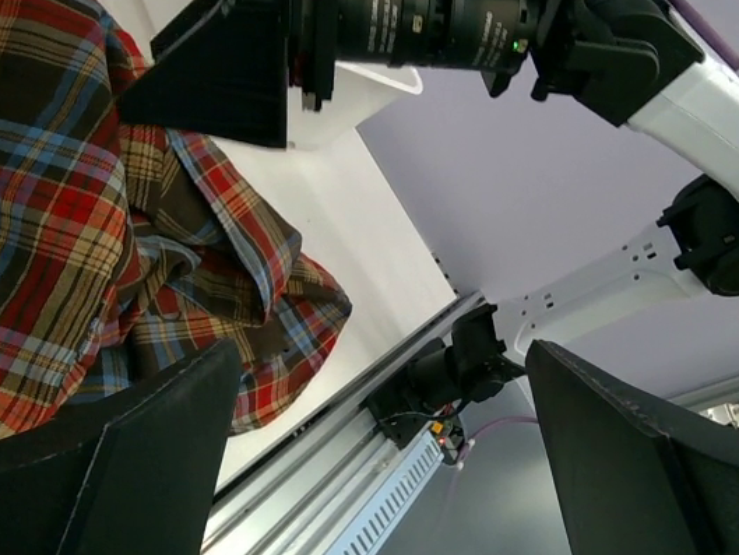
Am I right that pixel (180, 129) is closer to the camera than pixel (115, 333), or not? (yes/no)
Yes.
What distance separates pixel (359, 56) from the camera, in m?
0.277
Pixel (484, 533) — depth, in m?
0.644
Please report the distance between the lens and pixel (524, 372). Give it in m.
0.583
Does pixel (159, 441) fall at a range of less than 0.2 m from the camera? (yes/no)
Yes.
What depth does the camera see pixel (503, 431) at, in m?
0.785
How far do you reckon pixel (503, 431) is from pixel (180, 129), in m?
0.664
